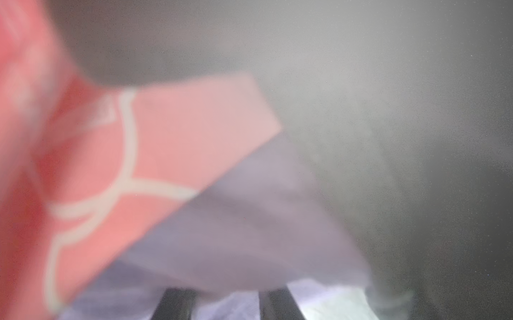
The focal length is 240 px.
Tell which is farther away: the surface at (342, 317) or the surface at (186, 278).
the surface at (342, 317)
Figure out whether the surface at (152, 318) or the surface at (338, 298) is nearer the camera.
the surface at (152, 318)
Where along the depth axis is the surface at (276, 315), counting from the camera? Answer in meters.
0.07 m
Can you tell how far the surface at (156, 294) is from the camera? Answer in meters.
0.08 m
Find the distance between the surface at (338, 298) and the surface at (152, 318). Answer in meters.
0.09 m
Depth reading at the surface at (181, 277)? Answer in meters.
0.06 m
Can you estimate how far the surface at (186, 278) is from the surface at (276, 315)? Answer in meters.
0.03 m
